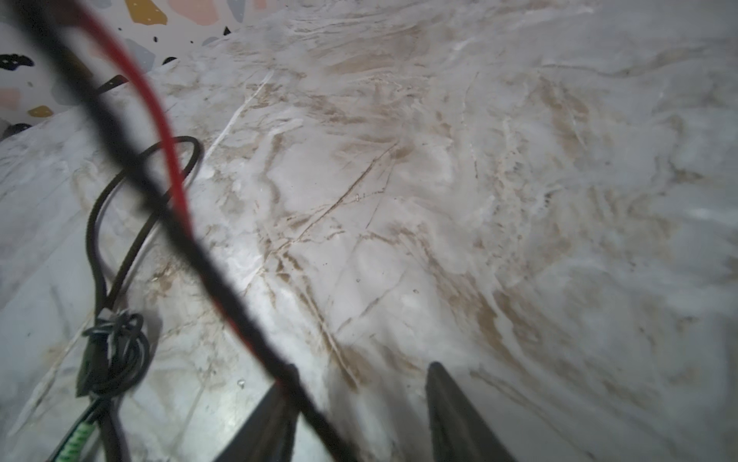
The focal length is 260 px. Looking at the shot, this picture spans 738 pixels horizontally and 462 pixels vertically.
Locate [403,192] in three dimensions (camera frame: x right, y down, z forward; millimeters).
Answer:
(24, -20, 156)

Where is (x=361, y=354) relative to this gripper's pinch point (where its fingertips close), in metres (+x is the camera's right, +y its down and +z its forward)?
(0.000, 0.002, 0.021)

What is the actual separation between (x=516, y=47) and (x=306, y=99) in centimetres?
17.6

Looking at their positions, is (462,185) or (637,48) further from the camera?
(637,48)

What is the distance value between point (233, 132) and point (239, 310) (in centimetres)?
15.5

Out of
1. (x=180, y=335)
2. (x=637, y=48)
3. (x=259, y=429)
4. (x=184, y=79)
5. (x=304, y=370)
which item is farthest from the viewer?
(x=184, y=79)

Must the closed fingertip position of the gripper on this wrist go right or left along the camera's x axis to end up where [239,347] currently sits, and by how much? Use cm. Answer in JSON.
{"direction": "left", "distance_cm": 6.0}

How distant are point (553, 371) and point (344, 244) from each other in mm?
104

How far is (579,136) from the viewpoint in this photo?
0.493 ft

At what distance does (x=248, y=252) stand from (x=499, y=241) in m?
0.140

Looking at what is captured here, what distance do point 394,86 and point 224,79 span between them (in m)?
0.198

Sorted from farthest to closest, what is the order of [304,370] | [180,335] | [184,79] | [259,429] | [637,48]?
[184,79] > [637,48] > [180,335] > [304,370] > [259,429]

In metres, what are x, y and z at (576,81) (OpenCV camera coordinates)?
(0.143, -0.092, 0.174)

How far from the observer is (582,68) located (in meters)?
0.179

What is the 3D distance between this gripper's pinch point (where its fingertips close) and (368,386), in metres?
0.018

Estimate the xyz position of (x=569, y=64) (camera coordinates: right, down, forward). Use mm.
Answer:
(146, -108, 183)

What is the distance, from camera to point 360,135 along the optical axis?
0.190m

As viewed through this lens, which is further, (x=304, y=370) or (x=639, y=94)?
(x=639, y=94)

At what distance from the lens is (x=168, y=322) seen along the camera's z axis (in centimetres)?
14.3

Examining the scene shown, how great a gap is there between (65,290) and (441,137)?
268 millimetres

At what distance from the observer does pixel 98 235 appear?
0.194 meters

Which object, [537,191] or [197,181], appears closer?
[537,191]

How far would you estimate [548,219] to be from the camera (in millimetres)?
129

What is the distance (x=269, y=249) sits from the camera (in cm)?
15.4

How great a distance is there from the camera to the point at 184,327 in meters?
0.140

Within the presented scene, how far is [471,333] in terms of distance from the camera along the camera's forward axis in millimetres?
110

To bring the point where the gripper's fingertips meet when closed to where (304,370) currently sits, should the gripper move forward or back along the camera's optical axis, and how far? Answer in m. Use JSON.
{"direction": "forward", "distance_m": 0.022}
